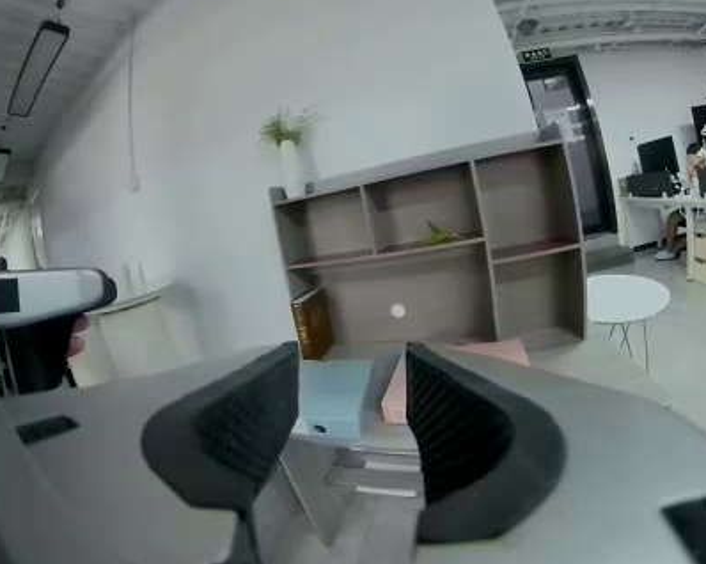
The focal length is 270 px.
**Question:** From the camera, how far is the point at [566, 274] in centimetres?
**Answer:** roughly 69.1 cm

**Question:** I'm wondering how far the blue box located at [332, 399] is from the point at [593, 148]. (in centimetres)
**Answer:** roughly 397.1 cm

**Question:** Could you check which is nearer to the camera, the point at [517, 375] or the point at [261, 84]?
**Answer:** the point at [517, 375]

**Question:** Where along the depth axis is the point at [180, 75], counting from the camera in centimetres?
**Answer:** roughly 96.6 cm

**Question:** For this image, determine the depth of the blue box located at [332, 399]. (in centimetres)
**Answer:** roughly 62.1 cm

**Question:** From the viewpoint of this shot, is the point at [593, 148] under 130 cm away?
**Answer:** no

